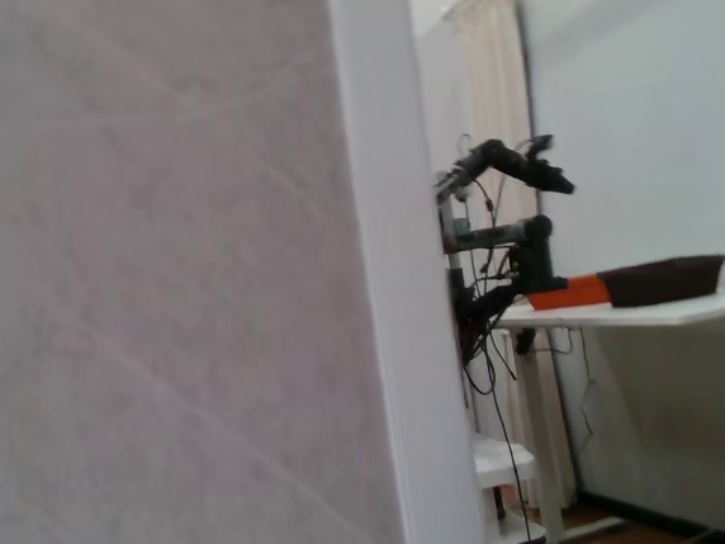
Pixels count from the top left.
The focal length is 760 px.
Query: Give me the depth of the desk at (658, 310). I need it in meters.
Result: 1.911 meters.
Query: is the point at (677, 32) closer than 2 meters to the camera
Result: No.
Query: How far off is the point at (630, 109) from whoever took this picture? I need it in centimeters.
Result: 257.8 centimeters.
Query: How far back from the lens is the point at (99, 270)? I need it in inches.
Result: 18.4 inches.
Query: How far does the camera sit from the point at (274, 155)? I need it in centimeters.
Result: 51.1 centimeters.
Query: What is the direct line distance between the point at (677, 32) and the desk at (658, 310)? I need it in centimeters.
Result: 99.5 centimeters.
